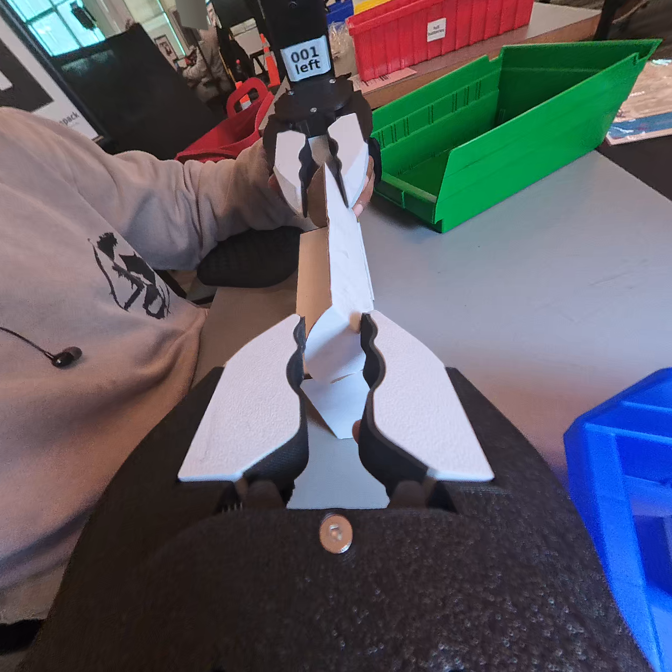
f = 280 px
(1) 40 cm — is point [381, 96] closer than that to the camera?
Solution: No
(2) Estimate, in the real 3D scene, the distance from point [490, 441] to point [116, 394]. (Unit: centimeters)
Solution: About 32.0 cm, straight-line.
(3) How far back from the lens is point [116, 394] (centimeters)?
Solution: About 27.0 cm.
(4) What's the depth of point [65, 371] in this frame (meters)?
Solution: 0.247 m or so.
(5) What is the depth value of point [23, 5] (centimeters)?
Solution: The camera is 375.3 cm from point [23, 5].
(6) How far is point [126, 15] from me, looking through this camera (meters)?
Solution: Depth: 4.387 m.
